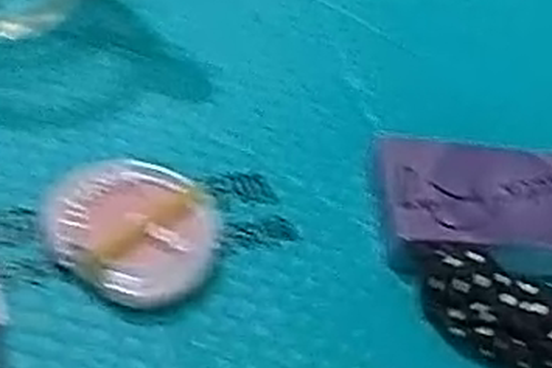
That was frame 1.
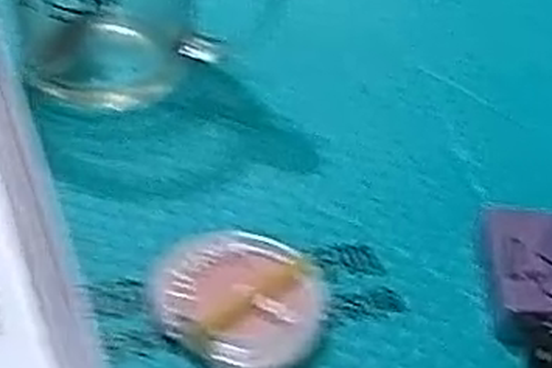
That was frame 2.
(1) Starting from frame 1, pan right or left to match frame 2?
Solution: left
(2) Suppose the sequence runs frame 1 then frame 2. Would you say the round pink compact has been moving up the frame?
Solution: no
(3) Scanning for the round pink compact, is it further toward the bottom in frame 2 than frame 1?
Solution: yes
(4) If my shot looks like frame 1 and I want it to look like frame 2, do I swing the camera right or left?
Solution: left
